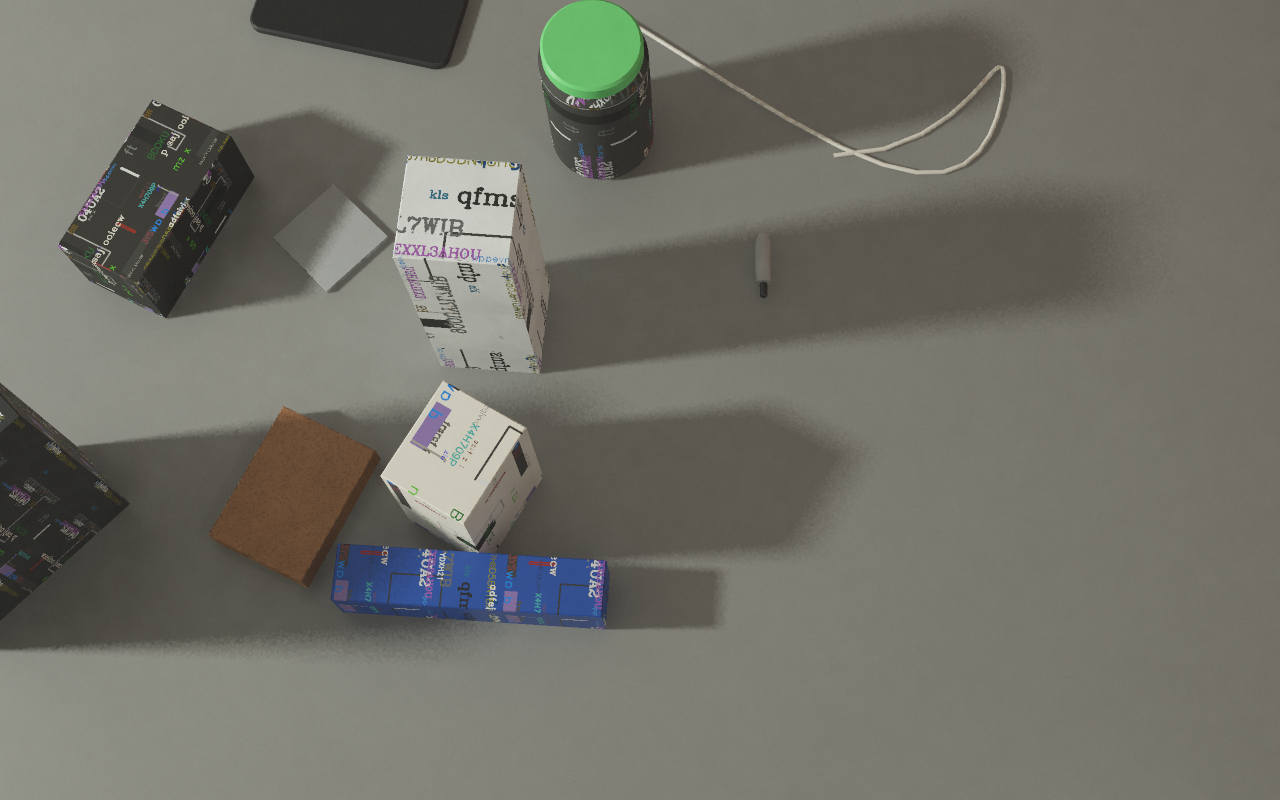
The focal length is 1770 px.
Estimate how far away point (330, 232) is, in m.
1.317
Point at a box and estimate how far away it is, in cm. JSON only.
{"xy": [158, 208], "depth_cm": 125.8}
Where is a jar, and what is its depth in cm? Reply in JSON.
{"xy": [597, 88], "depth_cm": 119.5}
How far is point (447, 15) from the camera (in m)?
1.366
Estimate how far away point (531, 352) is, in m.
1.238
